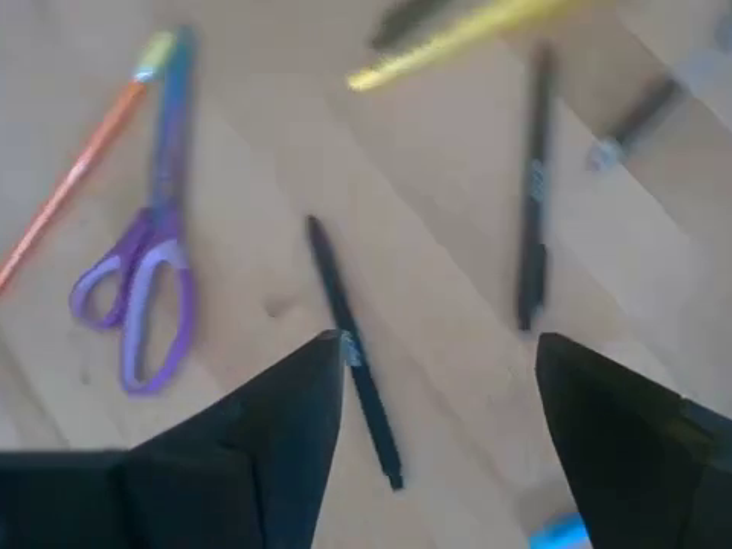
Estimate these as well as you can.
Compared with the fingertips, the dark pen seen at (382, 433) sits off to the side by 0.7 inches to the left.
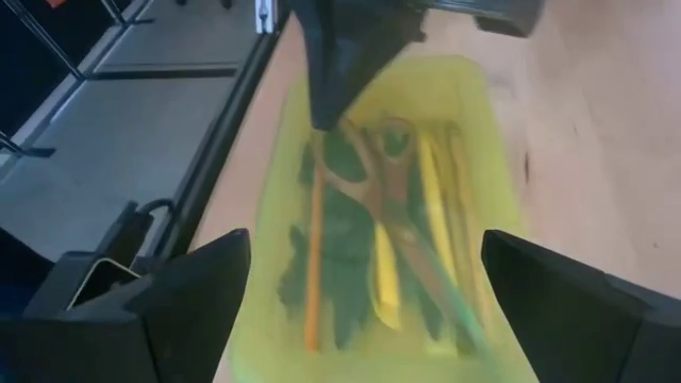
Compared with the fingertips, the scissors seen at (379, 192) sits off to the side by 0.7 inches to the right.
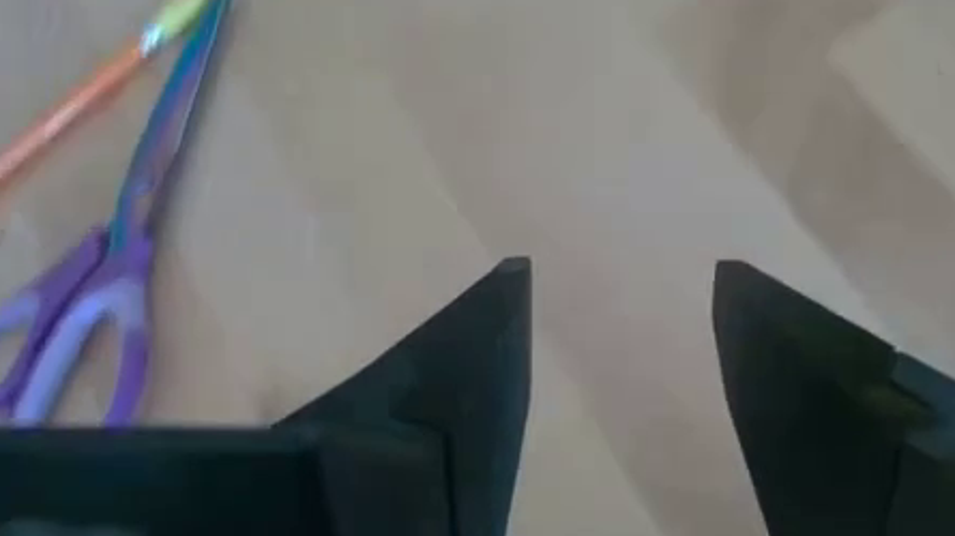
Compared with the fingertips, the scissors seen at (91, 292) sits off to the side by 6.8 inches to the left.
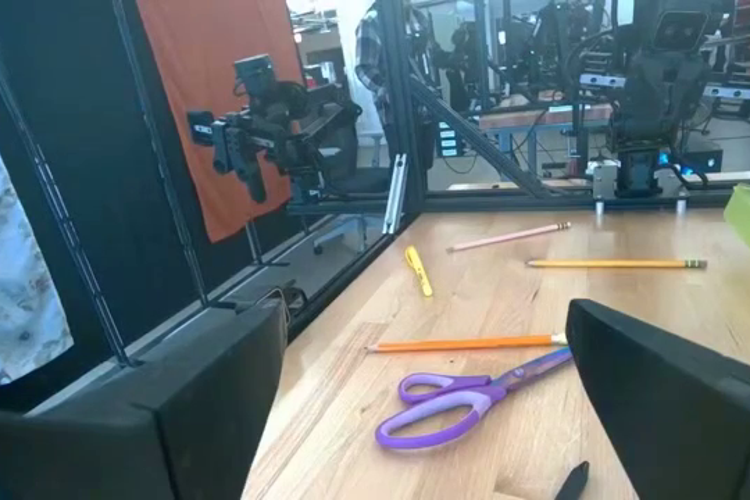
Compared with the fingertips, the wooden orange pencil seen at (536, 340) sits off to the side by 4.8 inches to the right.
